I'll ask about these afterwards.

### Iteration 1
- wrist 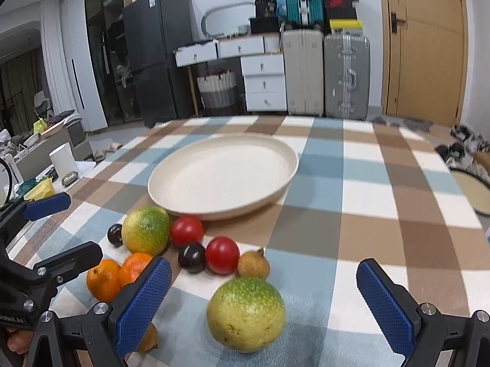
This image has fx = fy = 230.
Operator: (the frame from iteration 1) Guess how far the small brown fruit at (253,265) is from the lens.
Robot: Approx. 6.4 in.

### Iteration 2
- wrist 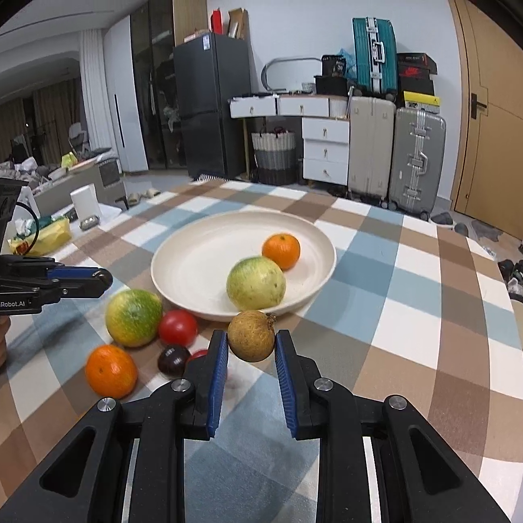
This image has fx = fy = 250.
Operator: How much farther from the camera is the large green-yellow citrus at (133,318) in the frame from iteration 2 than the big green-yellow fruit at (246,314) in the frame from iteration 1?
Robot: 2.6 in.
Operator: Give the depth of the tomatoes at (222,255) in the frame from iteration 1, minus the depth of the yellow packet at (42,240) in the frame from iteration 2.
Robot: -14.0 in.
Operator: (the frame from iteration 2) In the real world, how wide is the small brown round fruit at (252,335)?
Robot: Approx. 0.9 in.
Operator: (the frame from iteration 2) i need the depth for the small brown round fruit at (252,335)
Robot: Approx. 4.4 in.
